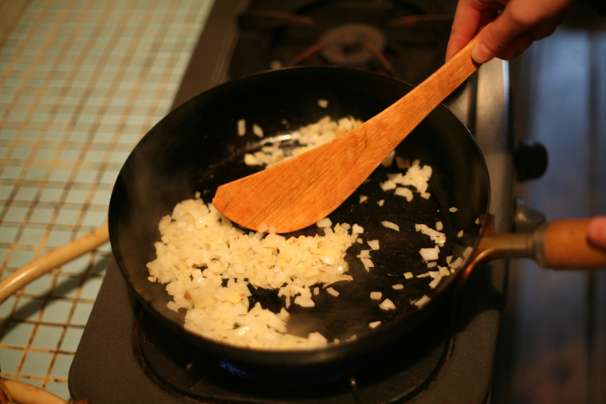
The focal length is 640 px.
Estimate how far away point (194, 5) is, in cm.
66.6
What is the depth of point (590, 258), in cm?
33.1
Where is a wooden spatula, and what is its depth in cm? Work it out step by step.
Position in the image: (335, 160)
Edge pixels: (237, 222), (476, 67)
Size in pixels = √((476 − 237)² + (222 − 67)²) = 285 px
Physical size ≈ 20.3 cm
Distance = focal length × physical size / size in pixels = 640 × 20.3 / 285 = 45.6 cm
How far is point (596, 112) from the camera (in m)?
0.662
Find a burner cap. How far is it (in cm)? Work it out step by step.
Position in the image: (352, 44)
Edge pixels: (321, 49), (385, 41)
Size in pixels = √((385 − 321)² + (49 − 41)²) = 64 px
Physical size ≈ 5.4 cm
Distance = focal length × physical size / size in pixels = 640 × 5.4 / 64 = 54.0 cm
